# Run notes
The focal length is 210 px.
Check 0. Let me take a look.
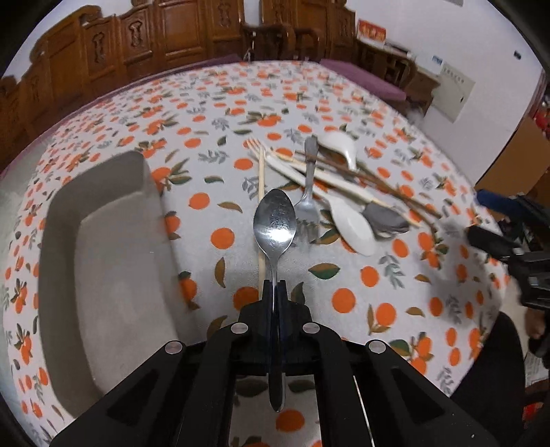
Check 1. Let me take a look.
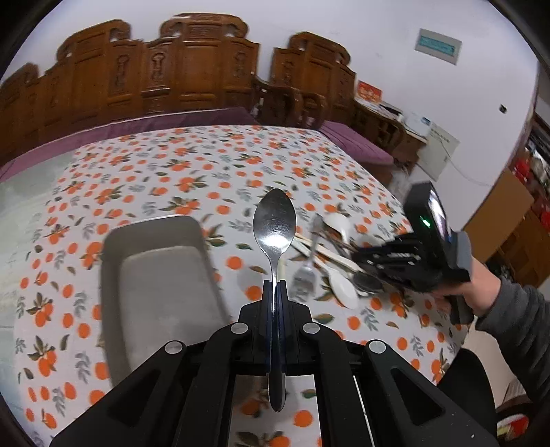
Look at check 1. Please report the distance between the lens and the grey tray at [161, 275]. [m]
About 0.229m.
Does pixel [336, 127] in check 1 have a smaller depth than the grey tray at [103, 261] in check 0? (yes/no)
No.
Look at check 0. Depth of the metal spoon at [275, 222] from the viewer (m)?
About 0.140m.
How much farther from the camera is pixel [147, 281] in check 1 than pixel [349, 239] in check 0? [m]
0.037m.
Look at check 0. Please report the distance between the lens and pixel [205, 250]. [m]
About 0.171m.
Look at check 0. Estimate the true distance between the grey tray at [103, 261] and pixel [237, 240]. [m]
About 0.134m.
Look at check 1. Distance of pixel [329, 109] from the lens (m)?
About 1.340m.
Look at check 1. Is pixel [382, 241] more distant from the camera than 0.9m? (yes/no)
No.
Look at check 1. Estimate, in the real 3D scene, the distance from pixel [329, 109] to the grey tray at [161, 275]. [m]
About 1.574m.
